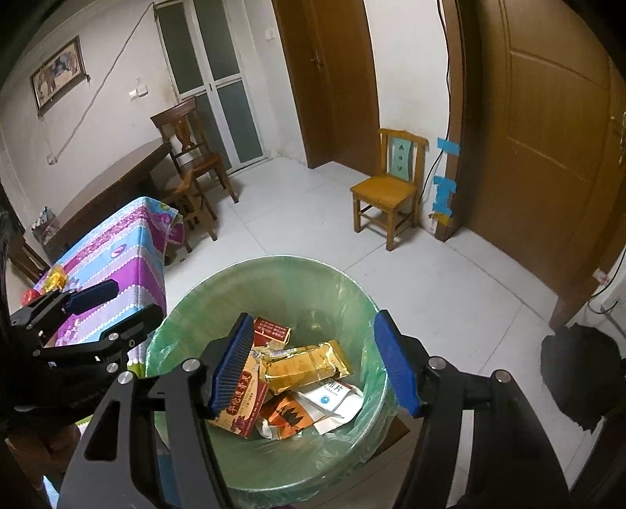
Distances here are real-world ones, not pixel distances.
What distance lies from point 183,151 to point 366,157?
1.50 metres

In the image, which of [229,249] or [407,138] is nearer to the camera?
[407,138]

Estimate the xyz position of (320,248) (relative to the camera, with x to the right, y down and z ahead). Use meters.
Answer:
(0.025, -0.058, 1.263)

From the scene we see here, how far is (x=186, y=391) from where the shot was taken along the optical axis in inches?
2.44

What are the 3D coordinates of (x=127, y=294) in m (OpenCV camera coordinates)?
(-0.268, 0.050, 0.263)

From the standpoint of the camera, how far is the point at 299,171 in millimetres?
1958

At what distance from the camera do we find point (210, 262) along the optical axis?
1339mm

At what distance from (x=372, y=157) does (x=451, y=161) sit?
0.78 m

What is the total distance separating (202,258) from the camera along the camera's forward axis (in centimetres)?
138.5

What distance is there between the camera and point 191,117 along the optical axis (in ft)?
5.18

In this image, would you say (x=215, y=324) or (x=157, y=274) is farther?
(x=157, y=274)

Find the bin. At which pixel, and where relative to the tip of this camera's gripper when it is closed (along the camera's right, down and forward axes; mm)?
[270,270], offset (-55, -23, 158)

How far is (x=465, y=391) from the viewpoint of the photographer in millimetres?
63

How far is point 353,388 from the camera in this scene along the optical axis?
0.849 feet

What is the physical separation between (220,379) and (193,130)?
223.3cm

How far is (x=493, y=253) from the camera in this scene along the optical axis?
1.02m

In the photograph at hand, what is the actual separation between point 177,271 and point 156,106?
1.49 metres

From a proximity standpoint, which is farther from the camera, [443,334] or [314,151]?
[314,151]
